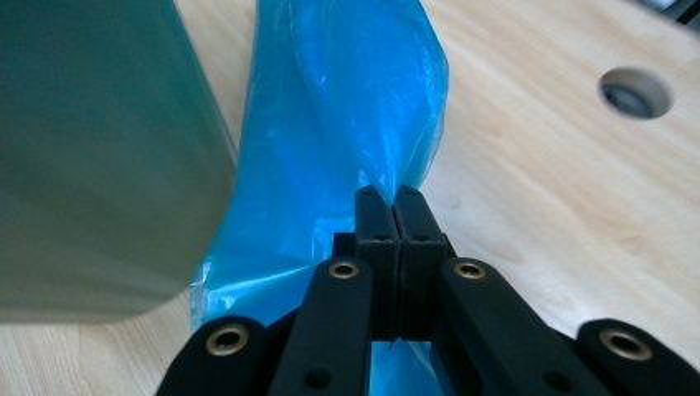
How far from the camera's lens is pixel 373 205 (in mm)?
97

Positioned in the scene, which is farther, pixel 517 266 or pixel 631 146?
pixel 631 146

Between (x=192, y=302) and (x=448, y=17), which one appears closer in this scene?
(x=192, y=302)

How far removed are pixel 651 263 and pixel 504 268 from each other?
87 millimetres

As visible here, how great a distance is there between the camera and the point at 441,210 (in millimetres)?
234

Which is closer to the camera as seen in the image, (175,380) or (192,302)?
(175,380)

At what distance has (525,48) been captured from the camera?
290 mm

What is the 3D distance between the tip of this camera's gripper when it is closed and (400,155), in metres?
0.022

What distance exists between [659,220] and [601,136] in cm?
6.6

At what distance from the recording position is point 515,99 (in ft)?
0.882

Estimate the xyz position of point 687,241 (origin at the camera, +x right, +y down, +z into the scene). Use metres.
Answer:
(0.206, 0.027, 0.217)

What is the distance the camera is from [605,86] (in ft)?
0.888

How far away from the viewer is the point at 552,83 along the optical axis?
274 millimetres

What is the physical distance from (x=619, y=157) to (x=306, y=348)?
10.85 inches

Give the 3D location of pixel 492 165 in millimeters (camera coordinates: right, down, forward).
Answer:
(98, -22, 246)

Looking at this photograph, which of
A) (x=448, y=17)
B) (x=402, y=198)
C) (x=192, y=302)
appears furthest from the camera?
(x=448, y=17)

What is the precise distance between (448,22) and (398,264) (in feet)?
0.948

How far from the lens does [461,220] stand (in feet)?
0.755

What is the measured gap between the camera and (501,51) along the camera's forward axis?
28.9 cm

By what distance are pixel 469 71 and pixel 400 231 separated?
0.783ft

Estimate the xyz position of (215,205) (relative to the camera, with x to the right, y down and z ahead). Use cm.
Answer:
(-8.9, 0.5, 23.7)

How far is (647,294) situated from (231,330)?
243 millimetres

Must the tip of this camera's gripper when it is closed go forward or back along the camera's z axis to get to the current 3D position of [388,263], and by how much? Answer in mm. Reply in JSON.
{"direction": "back", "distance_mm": 32}

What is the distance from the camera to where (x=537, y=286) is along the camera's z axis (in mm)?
210

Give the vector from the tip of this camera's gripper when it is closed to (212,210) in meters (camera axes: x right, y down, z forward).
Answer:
(-0.099, 0.002, 0.122)

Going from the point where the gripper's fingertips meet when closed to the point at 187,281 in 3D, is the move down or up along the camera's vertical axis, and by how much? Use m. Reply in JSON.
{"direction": "down", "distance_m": 0.046}

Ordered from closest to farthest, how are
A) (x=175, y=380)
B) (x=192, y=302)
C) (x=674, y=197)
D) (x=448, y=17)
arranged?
(x=175, y=380), (x=192, y=302), (x=674, y=197), (x=448, y=17)
